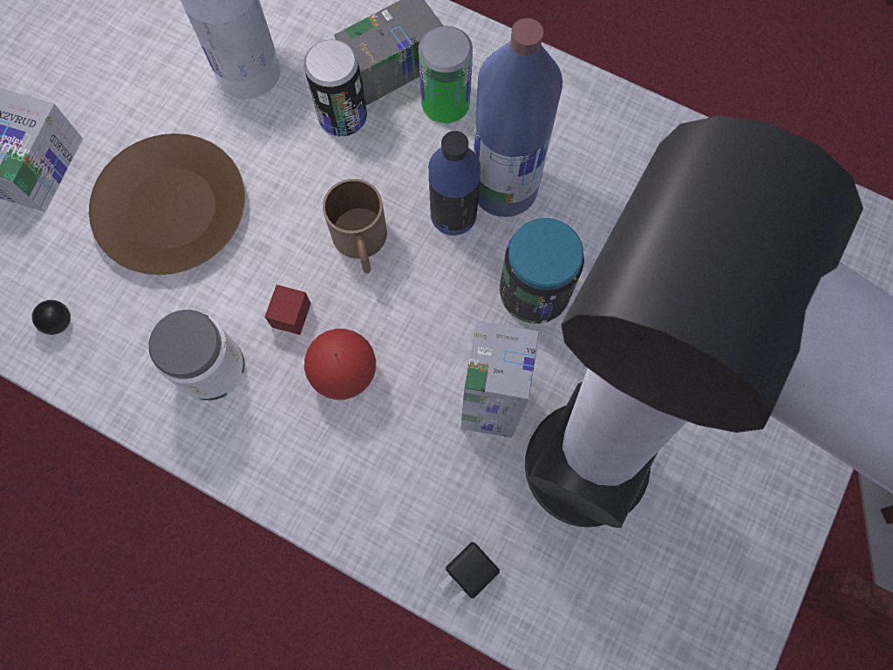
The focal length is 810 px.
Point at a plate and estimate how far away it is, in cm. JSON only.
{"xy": [167, 204], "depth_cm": 104.4}
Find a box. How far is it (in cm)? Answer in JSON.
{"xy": [390, 45], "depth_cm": 103.1}
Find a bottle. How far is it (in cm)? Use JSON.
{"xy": [515, 119], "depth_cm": 82.4}
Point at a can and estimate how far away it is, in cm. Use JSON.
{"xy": [336, 87], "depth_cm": 96.8}
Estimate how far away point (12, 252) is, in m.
1.029
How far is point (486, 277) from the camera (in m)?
1.019
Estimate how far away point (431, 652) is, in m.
1.676
